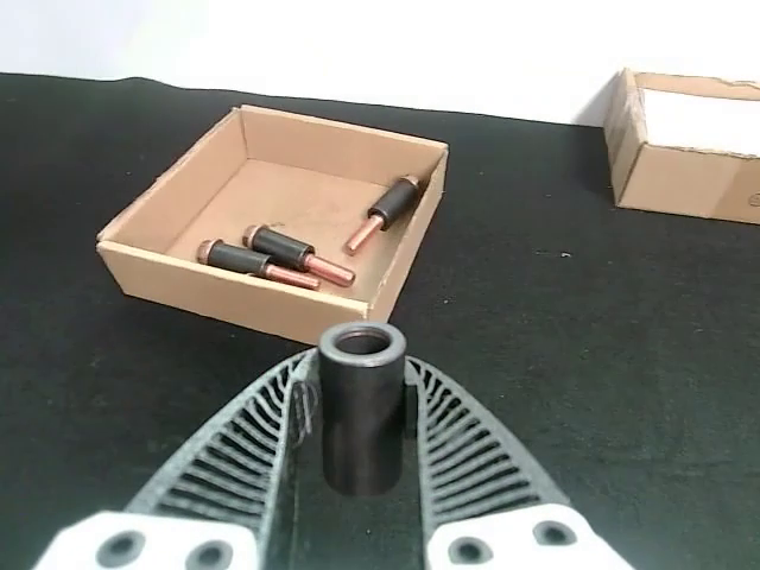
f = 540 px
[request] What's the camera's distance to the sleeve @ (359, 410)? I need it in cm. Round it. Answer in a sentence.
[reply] The z-distance from the camera to the sleeve @ (359, 410) is 12 centimeters.
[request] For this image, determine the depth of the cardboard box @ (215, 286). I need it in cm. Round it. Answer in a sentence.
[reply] Relative to the camera, the cardboard box @ (215, 286) sits at a depth of 29 centimeters.
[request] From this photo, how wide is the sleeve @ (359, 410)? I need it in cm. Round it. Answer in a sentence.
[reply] The sleeve @ (359, 410) is approximately 2 centimeters in width.
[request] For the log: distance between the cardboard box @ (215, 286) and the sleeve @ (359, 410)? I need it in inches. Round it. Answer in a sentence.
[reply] The cardboard box @ (215, 286) and the sleeve @ (359, 410) are 7 inches apart.
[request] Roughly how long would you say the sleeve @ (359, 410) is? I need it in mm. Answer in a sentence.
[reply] The overall length of the sleeve @ (359, 410) works out to 40 millimeters.
